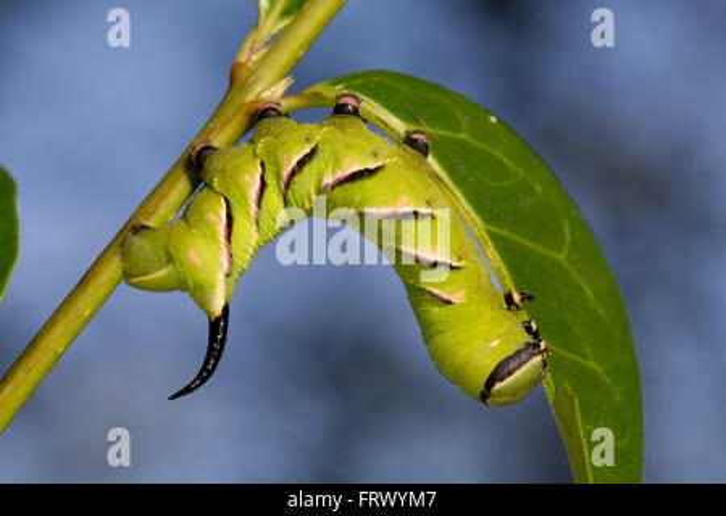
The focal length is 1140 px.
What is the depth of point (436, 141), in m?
0.147
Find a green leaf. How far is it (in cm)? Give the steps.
Pixel: (526, 255)
Edges: (388, 71), (639, 478)
Size in the image = sqrt((639 - 388)**2 + (478 - 71)**2) = 478 px
Physical size ~ 6.2 cm
Distance = focal length * physical size / size in the image = 1140 * 6.2 / 478 = 14.8 cm
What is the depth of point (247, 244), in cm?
15.5
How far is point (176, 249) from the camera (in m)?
0.148
